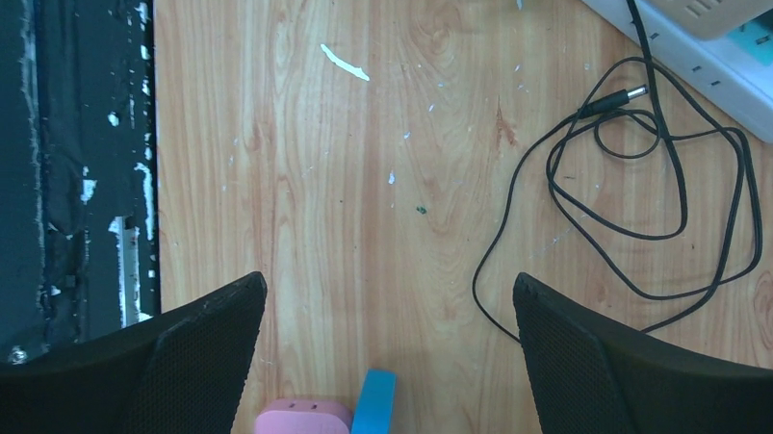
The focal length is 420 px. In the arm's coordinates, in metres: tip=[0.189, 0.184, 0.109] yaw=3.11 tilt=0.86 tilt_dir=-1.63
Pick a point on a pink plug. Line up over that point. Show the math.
Pink plug: pixel (301, 426)
Spot straight below the gripper: (388, 259)
Error right in the image ≈ -0.049 m
Error up in the image ≈ -0.092 m
Image right, in the arm's axes = (cos(yaw), sin(yaw)) = (cos(3.11), sin(3.11)) = (-1.000, 0.032)
Image up, in the arm's axes = (-sin(yaw), cos(yaw)) = (-0.032, -1.000)
Move = error right * image right + error up * image up = -0.049 * (-1.000, 0.032) + (-0.092) * (-0.032, -1.000) = (0.052, 0.090) m
Goal = tip + move = (0.189, 0.184) + (0.052, 0.090) = (0.241, 0.274) m
Length of the move = sqrt(0.052^2 + 0.090^2) = 0.104 m
Lined up to begin with (within 0.02 m)? 0.104 >= 0.02, so no
